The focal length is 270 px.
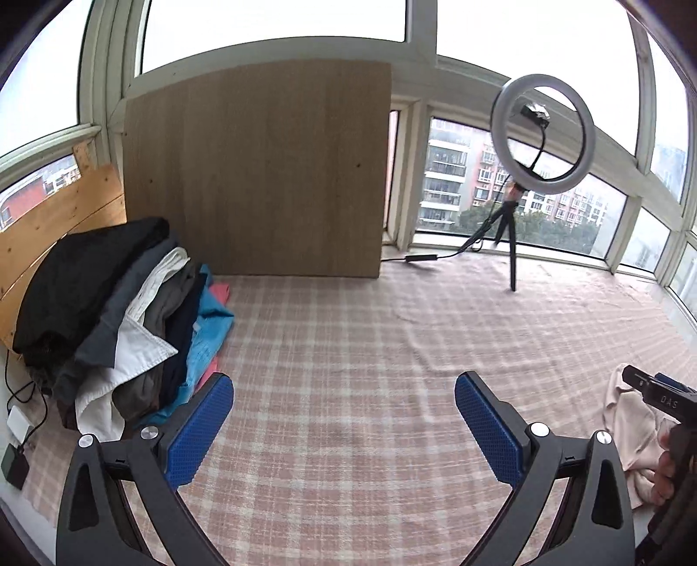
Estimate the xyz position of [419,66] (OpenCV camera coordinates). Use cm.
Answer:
(13.9, -40.9, 34.7)

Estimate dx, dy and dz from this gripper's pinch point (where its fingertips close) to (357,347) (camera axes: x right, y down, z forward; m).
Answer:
(0.019, 0.043, 0.227)

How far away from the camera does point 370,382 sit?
0.314 metres

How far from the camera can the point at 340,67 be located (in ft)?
1.117

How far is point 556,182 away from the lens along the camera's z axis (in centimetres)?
39.4

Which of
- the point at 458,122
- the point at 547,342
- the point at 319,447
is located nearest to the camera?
the point at 319,447

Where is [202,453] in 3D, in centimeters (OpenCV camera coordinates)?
(-5.0, 5.8, 7.3)

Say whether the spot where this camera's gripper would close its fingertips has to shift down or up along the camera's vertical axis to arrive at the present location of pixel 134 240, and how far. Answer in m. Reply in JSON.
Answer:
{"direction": "up", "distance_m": 0.096}

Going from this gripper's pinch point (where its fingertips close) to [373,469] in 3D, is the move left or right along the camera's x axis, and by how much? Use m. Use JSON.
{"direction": "right", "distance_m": 0.031}

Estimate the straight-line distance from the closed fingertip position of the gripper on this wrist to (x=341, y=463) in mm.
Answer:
171

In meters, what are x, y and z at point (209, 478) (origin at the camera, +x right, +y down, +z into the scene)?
(-0.136, 0.191, 0.198)

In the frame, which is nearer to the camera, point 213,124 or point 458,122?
point 213,124

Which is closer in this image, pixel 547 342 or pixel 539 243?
pixel 547 342

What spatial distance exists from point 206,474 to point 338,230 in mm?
415

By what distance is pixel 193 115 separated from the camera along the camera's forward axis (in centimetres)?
34.5

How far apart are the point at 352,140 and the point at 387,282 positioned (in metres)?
0.257

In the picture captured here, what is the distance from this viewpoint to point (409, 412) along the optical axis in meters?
0.277

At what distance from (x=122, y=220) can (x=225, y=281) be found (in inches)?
11.03

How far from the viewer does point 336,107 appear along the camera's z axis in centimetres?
37.0

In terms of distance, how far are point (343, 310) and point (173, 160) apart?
411 millimetres

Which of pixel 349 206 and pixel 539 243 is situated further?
pixel 539 243

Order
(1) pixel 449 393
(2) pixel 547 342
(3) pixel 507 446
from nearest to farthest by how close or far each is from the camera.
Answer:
(3) pixel 507 446 < (1) pixel 449 393 < (2) pixel 547 342

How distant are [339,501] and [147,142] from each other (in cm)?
62.5

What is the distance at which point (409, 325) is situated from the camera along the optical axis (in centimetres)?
39.6

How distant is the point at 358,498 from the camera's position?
198 mm

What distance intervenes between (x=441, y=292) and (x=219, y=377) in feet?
1.425

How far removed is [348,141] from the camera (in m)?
0.396
